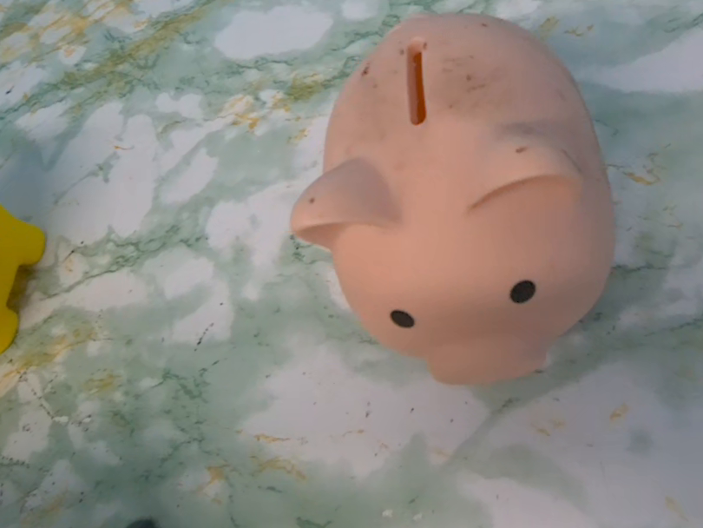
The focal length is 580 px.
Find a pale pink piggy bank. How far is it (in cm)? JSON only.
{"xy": [456, 207], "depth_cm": 15.5}
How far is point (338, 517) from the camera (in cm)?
23.1
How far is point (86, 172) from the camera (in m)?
0.359
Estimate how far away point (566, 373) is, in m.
0.225
